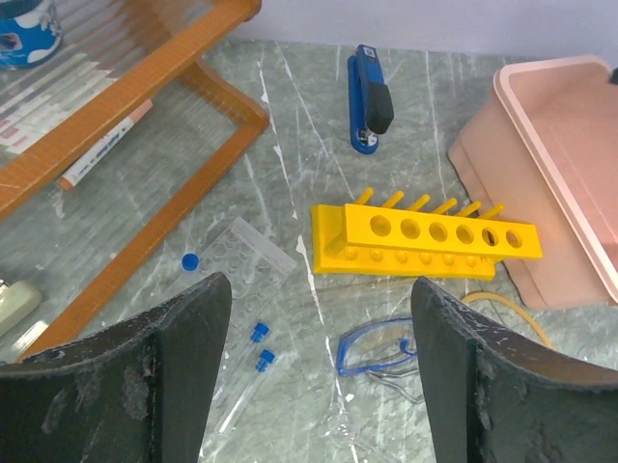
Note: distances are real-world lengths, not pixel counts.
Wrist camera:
What's the straight distance from pixel column 132, row 214 over to pixel column 95, row 312?
=> 10.2 cm.
How far off is pixel column 186, row 30 from whoever took this picture?
=> 32.0 cm.
Could you work out the distance between pixel column 138, row 142 and pixel column 123, row 299?
=> 16.4 cm.
Can you tell how far pixel column 132, row 214 is from the camera?
=> 41.8 cm.
Which has the larger depth value, pixel column 400, row 183 or pixel column 138, row 142?
=> Pixel column 400, row 183.
